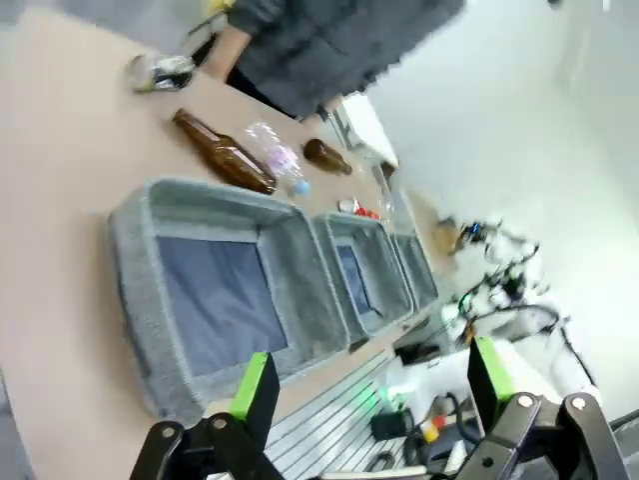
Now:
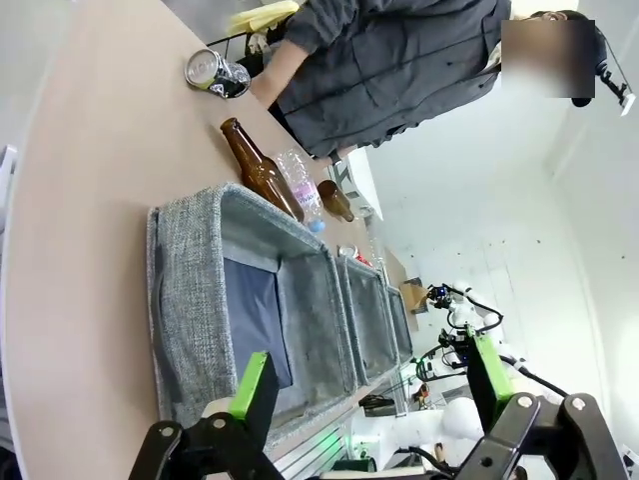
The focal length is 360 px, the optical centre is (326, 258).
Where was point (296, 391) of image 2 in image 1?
[291, 352]
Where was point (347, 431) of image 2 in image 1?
[382, 384]
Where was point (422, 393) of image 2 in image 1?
[469, 333]
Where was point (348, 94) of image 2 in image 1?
[309, 49]
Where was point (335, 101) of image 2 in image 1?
[298, 59]
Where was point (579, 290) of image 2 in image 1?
[614, 205]
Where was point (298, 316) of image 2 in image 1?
[285, 280]
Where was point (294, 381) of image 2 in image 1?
[288, 342]
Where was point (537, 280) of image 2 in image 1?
[571, 200]
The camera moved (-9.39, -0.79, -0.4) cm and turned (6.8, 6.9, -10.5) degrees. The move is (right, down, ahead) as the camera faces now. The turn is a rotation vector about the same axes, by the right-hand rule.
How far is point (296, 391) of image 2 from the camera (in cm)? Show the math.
Match in image 1: (291, 352)
Lens distortion: small
With the camera's turn undone = (291, 352) rotated by (-6.8, -6.9, 10.5) degrees = (223, 389)
Shift in x = 223 - 296 = -73 px
Pixels from centre = 223 - 326 = -103 px
Depth = (focal length · move right - pixels from centre · move ahead) / shift = (360 · (-9.39) - (-103) · (-0.4)) / (-73) = (-3380.4 - 41.2) / (-73) = -3421.6 / (-73) = 46.9 cm
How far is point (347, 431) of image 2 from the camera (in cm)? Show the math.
Match in image 1: (382, 384)
Lens distortion: too large to triangulate
Depth ≈ 101.8 cm
